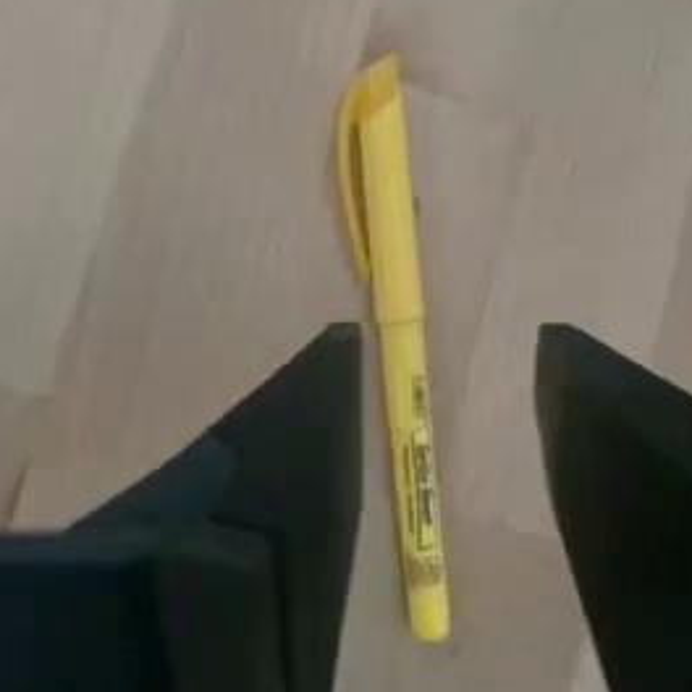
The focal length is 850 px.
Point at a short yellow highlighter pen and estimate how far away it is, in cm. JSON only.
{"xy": [391, 373], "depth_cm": 20.2}
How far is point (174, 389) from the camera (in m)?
0.195
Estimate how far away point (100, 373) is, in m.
0.192
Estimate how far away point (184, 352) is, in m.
0.196
